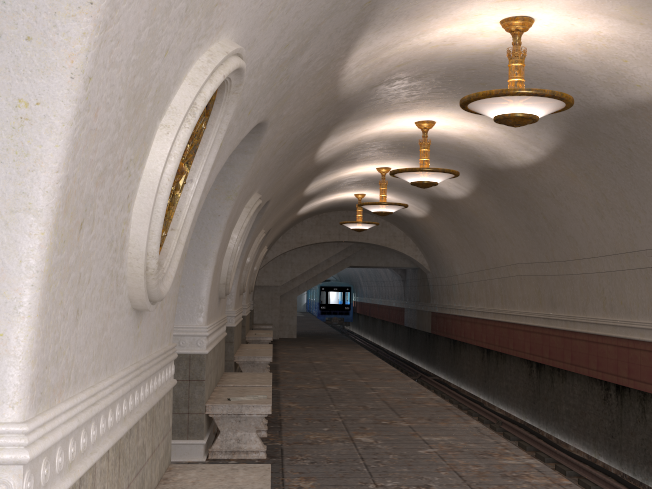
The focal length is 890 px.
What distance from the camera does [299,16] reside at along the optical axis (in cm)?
491

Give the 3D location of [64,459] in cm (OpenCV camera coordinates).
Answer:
(-77, 63, 265)

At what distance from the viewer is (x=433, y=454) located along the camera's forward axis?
857 centimetres

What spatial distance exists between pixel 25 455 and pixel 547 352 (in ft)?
48.0

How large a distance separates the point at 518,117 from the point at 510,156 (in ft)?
19.2

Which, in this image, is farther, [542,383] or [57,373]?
[542,383]

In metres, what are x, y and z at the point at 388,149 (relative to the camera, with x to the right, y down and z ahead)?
(1.07, -1.62, 15.11)

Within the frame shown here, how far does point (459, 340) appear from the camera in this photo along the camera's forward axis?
77.4 feet

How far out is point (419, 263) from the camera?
1072 inches

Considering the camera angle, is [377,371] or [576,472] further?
[377,371]

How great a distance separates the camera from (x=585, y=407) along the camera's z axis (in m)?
14.2

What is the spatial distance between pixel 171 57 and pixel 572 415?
43.2 feet

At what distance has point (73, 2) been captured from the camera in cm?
206

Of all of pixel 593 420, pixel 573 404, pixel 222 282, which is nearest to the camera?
pixel 222 282

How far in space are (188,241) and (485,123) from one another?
7554mm

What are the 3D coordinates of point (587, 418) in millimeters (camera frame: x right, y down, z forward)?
(4217, 2806, 14102)

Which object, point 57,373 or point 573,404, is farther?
point 573,404

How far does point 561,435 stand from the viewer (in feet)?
50.4

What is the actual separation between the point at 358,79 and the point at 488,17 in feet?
4.87

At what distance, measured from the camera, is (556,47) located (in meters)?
8.51

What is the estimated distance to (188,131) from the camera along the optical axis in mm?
3401

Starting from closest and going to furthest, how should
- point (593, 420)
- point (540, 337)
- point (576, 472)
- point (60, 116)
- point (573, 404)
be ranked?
point (60, 116), point (576, 472), point (593, 420), point (573, 404), point (540, 337)

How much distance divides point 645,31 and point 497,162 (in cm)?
659
